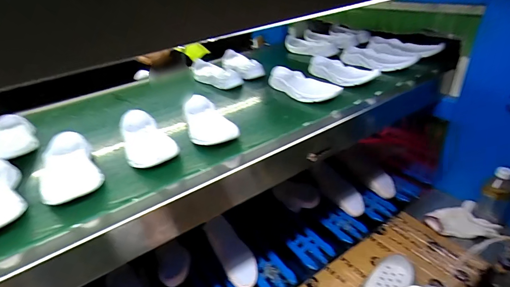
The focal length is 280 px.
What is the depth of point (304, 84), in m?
0.699
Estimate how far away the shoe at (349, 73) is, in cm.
76.3
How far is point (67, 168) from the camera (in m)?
0.516
